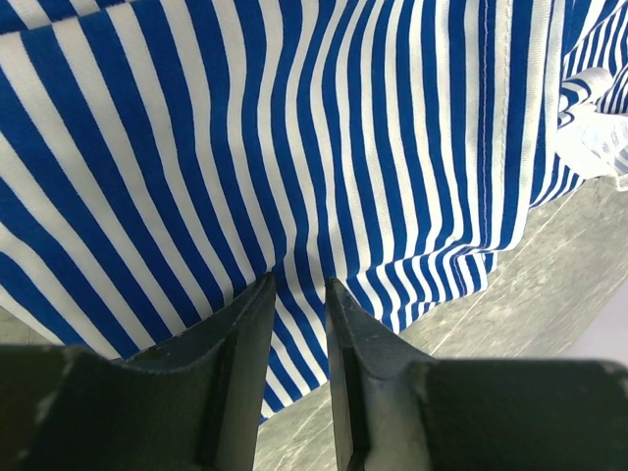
To line up with the striped fabric @ 197,146, the gripper must shift left.
From the viewpoint of this photo, the striped fabric @ 197,146 is 11 cm away.
